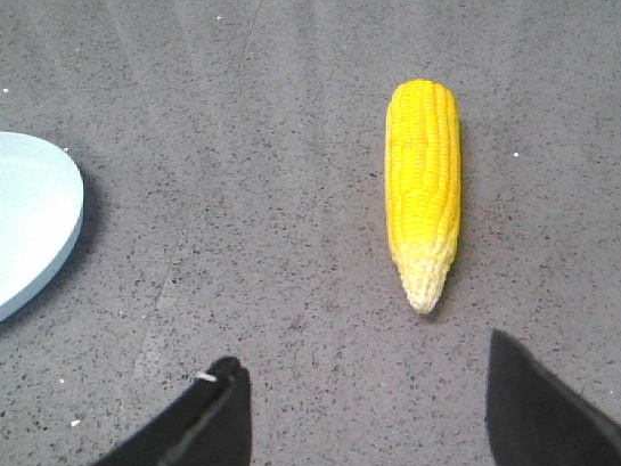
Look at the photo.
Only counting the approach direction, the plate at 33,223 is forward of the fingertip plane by 9.9 inches.
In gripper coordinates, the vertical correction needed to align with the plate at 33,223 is 2.0 inches down.
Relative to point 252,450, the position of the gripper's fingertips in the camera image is higher.
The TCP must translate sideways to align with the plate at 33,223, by 8.7 inches to the left.
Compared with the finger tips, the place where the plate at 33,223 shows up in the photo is higher.
